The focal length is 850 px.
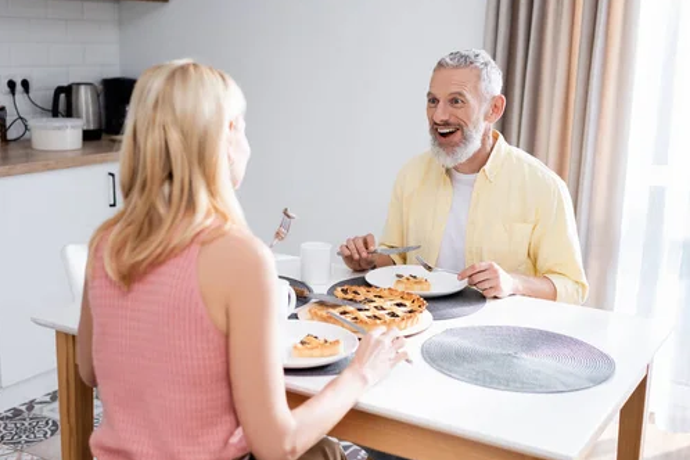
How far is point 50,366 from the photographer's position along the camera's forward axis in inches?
135

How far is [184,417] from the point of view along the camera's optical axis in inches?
51.2

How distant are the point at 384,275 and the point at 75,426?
0.82m

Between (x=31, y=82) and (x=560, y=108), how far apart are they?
2364 millimetres

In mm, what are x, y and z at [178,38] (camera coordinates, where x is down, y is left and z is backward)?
(-928, 808, -4123)

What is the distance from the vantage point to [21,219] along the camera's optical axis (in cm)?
321

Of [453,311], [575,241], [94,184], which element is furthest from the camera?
[94,184]

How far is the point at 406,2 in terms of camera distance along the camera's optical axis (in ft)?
11.3

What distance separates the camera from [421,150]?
3.49 meters

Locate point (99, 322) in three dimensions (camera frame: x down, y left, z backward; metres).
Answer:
(0.15, 0.39, -1.35)

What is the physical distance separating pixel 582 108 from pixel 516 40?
356mm

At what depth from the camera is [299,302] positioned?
6.36ft

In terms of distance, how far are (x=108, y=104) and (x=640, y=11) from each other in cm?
243

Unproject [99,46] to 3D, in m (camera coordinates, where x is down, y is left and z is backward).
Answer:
(-0.90, 1.21, -4.20)

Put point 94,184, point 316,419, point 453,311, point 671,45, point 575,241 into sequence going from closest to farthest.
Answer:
point 316,419 < point 453,311 < point 575,241 < point 671,45 < point 94,184

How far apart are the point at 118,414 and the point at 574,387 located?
0.78 metres

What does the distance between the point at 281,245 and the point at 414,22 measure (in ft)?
4.13

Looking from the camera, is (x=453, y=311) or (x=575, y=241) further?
(x=575, y=241)

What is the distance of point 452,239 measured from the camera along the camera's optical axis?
248 centimetres

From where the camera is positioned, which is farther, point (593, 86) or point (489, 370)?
point (593, 86)

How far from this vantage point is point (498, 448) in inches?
53.1

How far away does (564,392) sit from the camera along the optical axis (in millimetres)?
1464

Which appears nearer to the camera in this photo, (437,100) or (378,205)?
(437,100)
